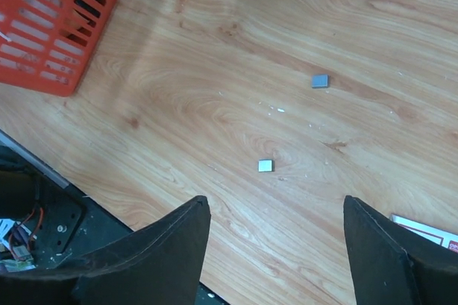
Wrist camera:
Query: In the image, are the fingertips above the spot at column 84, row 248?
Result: yes
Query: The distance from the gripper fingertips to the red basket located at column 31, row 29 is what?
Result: 39.3 centimetres
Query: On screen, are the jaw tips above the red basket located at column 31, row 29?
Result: no
